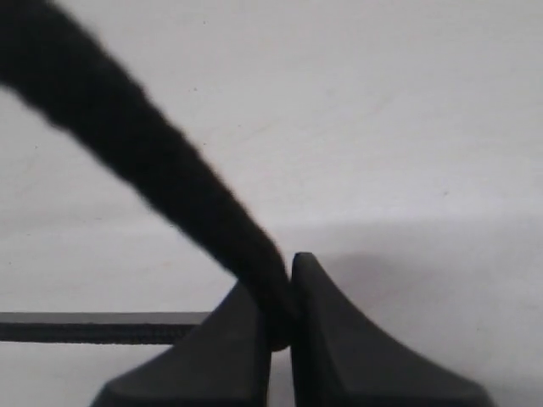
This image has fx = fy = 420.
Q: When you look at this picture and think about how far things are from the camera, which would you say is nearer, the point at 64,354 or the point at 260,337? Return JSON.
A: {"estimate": "point at 260,337"}
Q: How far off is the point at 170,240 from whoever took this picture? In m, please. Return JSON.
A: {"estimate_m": 0.174}
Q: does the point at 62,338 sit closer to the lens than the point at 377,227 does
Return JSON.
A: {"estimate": false}
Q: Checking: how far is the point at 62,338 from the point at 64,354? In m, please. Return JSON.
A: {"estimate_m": 0.007}
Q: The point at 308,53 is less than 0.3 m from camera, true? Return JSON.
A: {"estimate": true}
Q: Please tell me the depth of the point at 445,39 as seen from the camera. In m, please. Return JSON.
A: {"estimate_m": 0.165}
